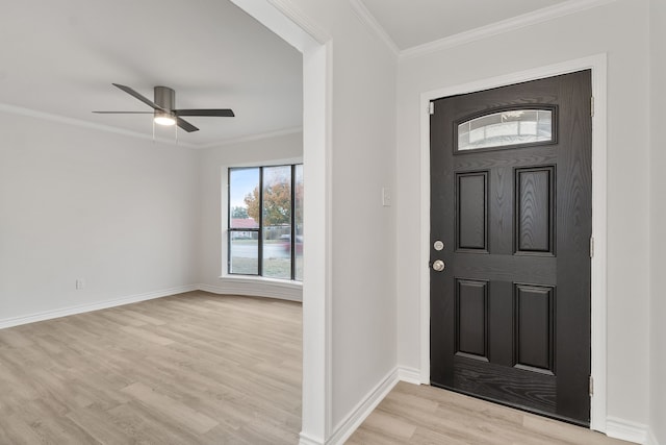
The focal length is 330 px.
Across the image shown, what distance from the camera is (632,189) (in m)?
1.90

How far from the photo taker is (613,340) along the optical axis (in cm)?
195

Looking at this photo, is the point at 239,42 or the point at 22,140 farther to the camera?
the point at 22,140

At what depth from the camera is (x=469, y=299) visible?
2.38 metres

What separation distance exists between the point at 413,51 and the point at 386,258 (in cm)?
161

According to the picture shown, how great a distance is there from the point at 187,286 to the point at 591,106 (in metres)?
6.15

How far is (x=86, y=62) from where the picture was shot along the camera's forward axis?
2883mm

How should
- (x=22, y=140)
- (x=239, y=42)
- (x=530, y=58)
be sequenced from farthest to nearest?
(x=22, y=140), (x=239, y=42), (x=530, y=58)

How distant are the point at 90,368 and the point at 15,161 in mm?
2933

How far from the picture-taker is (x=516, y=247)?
223cm

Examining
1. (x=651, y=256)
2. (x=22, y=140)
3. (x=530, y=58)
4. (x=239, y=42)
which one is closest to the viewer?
(x=651, y=256)

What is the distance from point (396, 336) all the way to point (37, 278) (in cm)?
461

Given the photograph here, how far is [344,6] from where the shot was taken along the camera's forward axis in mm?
1946

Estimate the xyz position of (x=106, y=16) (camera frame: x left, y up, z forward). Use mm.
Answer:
(1519, 1383, 2232)

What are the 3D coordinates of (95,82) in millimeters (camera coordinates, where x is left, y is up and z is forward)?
(2378, 1395, 3326)

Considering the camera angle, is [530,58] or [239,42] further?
[239,42]

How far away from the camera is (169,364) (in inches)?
117

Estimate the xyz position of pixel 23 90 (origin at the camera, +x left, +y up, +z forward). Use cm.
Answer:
(329, 141, 354)

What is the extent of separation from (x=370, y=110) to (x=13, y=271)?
4.74 m

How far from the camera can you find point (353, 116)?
205cm

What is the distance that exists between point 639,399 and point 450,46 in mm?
2520

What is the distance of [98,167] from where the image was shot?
4.83m
